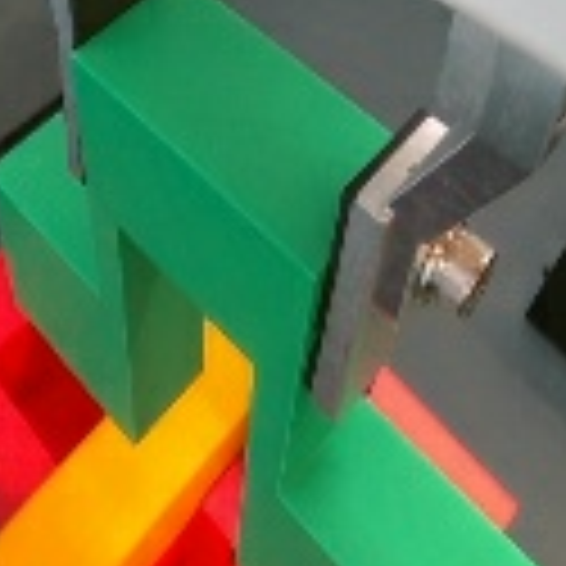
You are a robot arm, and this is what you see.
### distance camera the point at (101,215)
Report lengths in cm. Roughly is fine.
about 16 centimetres

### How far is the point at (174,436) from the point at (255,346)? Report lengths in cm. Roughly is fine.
about 14 centimetres

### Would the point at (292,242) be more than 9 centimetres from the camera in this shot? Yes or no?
yes

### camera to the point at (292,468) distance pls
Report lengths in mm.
about 160 millimetres

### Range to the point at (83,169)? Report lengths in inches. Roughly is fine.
about 6 inches

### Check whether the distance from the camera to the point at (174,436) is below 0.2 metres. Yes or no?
no

